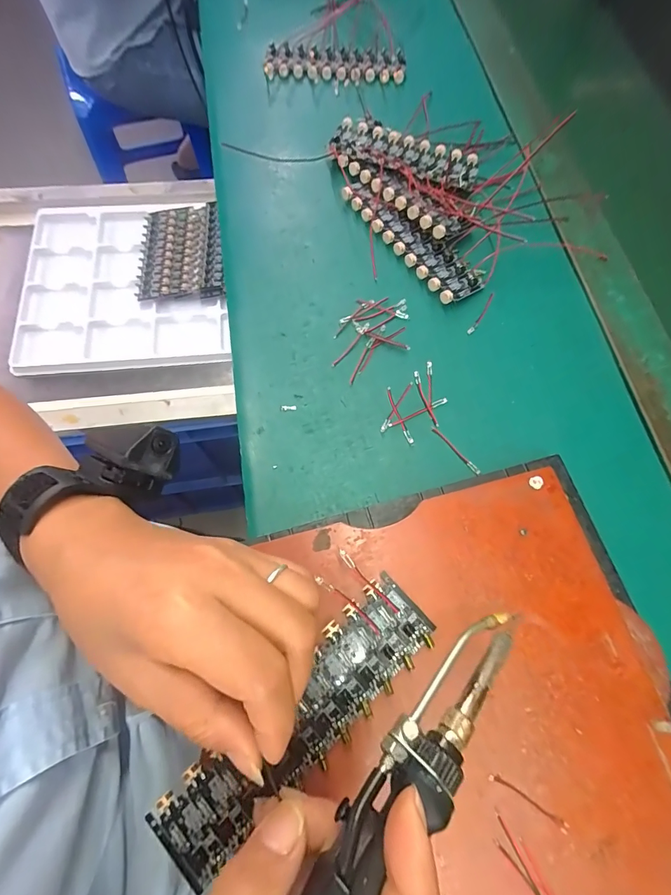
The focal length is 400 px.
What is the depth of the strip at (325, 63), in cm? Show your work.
Edge pixels: (263, 61), (406, 68)
True size: about 15.8 cm
Size in the image = sqrt((406 - 263)^2 + (68 - 61)^2) = 143 px
Depth = focal length * true size / size in the image = 400 * 15.8 / 143 = 44.2 cm
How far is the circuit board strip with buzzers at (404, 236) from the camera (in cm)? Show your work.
Edge pixels: (356, 182), (468, 297)
True size: about 14.4 cm
Size in the image = sqrt((468 - 356)^2 + (297 - 182)^2) = 161 px
Depth = focal length * true size / size in the image = 400 * 14.4 / 161 = 35.8 cm
